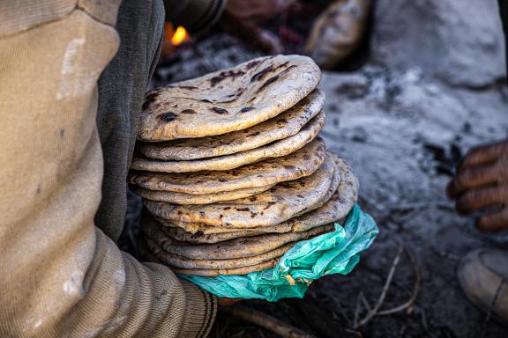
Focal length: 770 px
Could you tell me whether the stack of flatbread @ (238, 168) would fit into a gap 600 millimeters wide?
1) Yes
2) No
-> 1) Yes
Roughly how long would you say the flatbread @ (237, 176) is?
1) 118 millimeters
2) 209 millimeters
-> 2) 209 millimeters
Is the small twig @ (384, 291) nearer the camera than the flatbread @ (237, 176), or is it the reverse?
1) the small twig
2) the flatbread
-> 2) the flatbread
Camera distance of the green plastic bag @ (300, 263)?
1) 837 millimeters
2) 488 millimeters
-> 1) 837 millimeters
